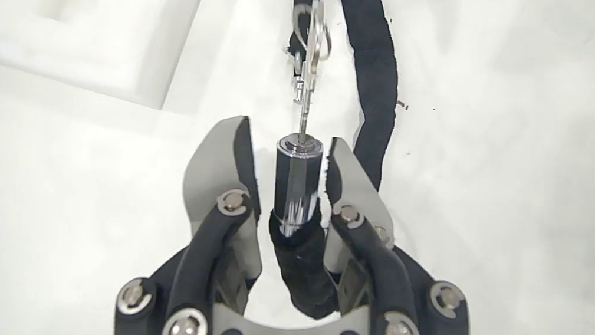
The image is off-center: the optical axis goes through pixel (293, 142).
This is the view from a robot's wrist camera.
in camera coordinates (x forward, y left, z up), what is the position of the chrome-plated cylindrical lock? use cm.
(9.4, -0.2, -0.4)

